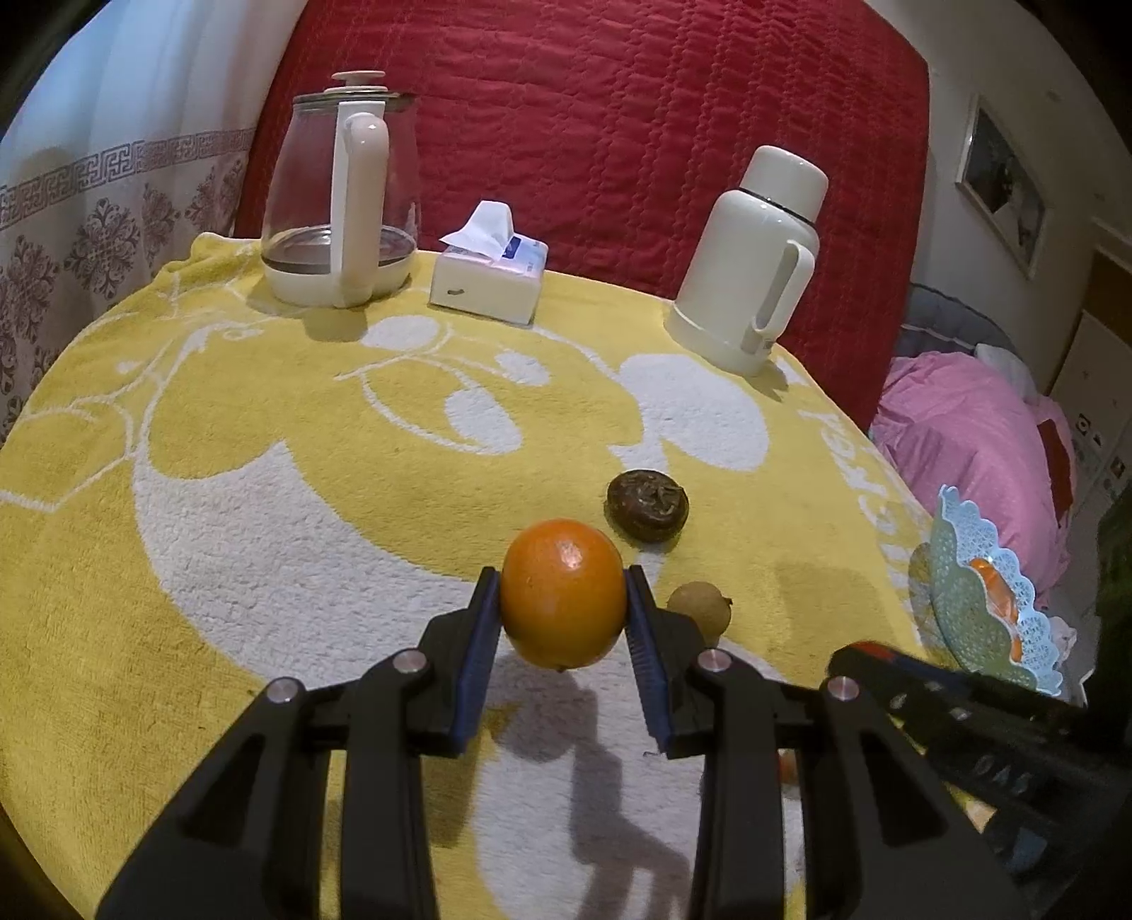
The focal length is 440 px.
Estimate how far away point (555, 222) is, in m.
0.775
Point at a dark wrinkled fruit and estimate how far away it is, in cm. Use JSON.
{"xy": [646, 499], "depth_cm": 21.0}
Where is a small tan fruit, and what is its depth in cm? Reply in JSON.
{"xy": [701, 601], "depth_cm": 16.8}
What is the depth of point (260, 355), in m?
0.232
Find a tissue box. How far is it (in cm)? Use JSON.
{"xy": [501, 289], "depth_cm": 34.3}
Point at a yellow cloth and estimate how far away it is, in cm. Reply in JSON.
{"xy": [241, 487], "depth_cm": 16.5}
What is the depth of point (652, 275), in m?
0.854
